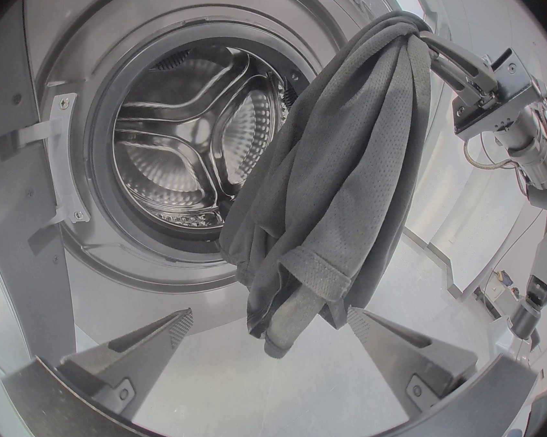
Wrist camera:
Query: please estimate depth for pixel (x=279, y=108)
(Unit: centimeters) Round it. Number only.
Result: 47
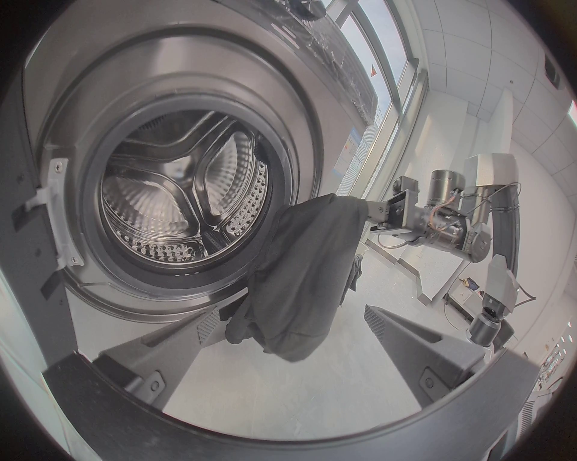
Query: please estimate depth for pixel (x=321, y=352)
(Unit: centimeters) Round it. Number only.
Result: 55
